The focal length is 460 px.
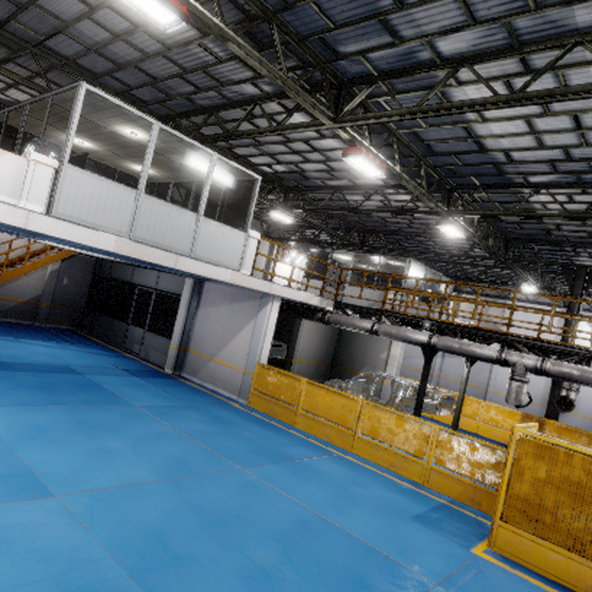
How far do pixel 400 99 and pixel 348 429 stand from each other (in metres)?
8.83

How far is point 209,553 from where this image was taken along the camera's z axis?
6.13 m

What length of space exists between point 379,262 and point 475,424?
9.23 m

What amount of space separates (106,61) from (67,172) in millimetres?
5172

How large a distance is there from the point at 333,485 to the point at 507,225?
15768mm

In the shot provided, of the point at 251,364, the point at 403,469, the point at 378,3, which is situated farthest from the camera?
the point at 251,364

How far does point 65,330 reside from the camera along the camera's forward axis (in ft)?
70.0

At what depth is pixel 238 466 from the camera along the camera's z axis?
31.5 ft

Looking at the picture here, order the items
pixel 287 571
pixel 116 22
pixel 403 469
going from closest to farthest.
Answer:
pixel 287 571, pixel 116 22, pixel 403 469

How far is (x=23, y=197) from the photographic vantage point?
8740mm

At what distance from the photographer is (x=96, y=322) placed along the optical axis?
2168 centimetres

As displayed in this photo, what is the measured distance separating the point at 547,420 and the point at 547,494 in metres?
13.2

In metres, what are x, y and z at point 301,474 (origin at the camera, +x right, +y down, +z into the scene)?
(0.05, 3.85, 10.27)

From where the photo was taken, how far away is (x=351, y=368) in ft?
84.5

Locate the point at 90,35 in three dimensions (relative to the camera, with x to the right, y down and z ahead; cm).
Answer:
(-535, -677, 1121)

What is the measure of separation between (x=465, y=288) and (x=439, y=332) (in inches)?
1002

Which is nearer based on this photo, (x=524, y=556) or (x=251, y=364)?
(x=524, y=556)

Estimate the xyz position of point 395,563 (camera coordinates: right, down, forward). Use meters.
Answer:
(1.45, 4.06, 7.44)

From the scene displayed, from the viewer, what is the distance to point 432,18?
8.76 meters

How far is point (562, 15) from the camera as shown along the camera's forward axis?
826 centimetres

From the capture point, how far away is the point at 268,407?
15.0 meters

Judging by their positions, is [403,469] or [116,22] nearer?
[116,22]

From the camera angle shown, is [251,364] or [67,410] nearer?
[67,410]
